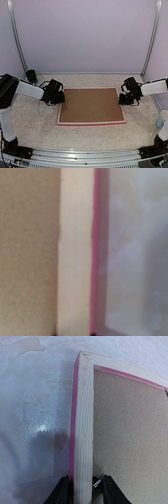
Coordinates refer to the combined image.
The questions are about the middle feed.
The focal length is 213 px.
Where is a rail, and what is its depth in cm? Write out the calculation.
Location: (74, 240)
Endpoints: (59, 235), (91, 236)
Span in the image = √((91 − 59)² + (236 − 235)²) = 32 px
Physical span ≈ 1.5 cm
Depth = focal length × physical span / span in the image = 213 × 1.5 / 32 = 10.0 cm
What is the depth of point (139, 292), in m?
0.096
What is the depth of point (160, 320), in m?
0.094
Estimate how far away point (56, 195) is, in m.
0.104
